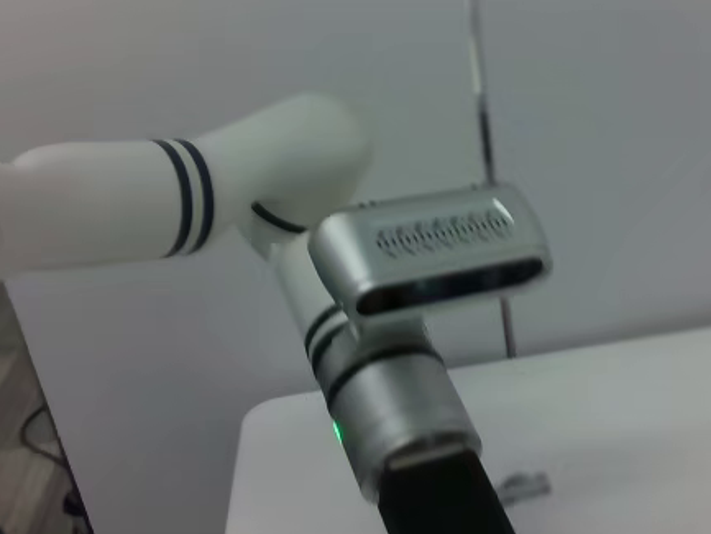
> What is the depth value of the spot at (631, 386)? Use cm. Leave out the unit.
74.4
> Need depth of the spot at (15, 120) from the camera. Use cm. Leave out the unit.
73.3
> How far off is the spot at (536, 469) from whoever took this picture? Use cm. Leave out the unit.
68.3
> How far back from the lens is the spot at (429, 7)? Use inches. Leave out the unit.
27.7
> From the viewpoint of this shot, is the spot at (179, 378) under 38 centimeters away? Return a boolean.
False
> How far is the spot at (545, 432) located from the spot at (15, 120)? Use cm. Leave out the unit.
44.2
